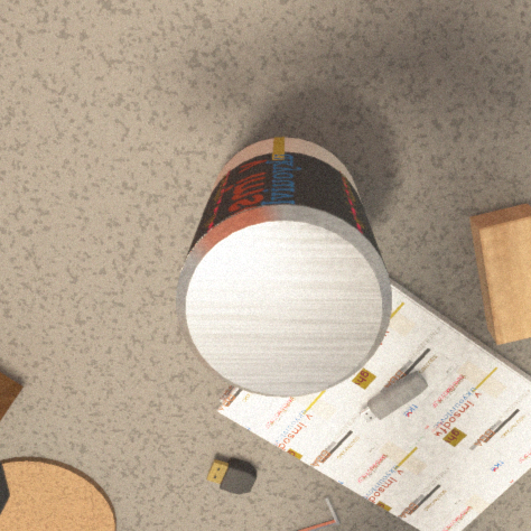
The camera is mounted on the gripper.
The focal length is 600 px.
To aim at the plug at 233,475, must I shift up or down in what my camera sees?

down

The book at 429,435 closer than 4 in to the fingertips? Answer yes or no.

no

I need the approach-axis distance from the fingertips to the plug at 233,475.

~7.2 in

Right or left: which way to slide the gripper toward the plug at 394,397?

right

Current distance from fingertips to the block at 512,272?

~8.6 in

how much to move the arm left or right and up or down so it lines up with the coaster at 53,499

left: 5.5 in / down: 8.2 in

